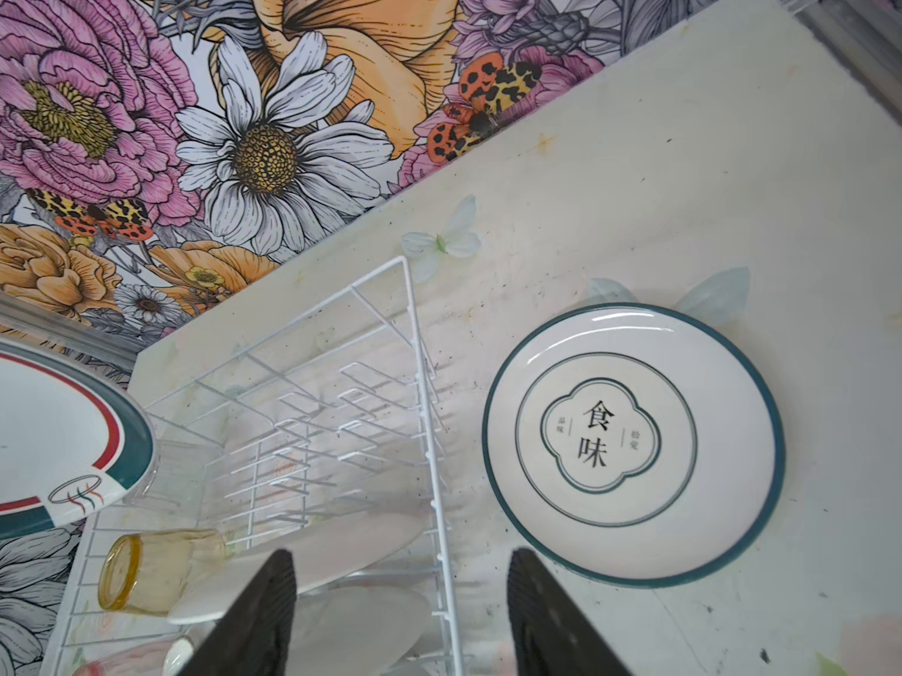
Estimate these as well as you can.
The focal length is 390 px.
Question: Project the fingertip-to-rack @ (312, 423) vector onto the approach axis: how long is it? Report lengths in inches. Format: JSON
Answer: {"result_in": 12.2}

Question: Must the jaws be moved left so they line up with the plate @ (635, 450)? Format: JSON
Answer: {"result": false}

Question: how far till the fingertips are even with the plate @ (635, 450)
Report lengths in inches. Format: JSON
Answer: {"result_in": 5.6}

